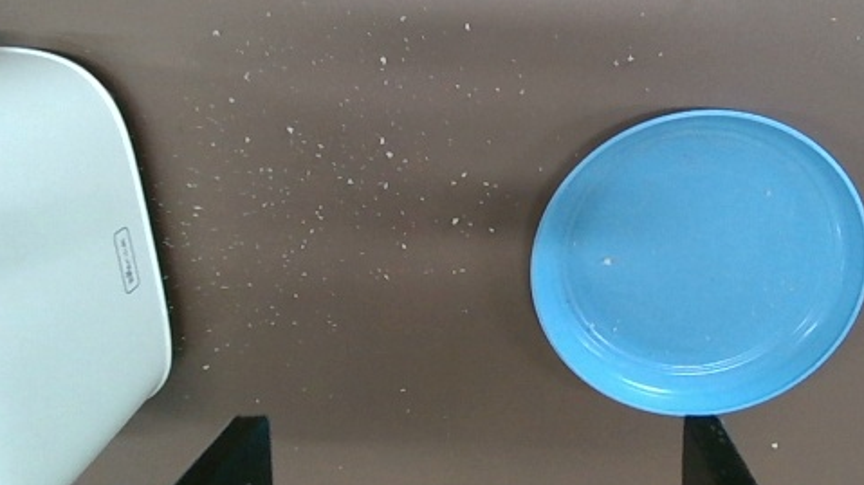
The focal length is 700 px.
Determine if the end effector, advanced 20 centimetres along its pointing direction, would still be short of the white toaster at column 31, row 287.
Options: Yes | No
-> No
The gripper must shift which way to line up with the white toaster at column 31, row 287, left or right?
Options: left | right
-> left
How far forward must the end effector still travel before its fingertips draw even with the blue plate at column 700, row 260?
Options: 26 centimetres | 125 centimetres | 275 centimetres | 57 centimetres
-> 26 centimetres
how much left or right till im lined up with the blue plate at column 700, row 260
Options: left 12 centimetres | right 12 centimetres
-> right 12 centimetres
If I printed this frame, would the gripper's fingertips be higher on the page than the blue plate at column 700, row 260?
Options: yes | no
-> no
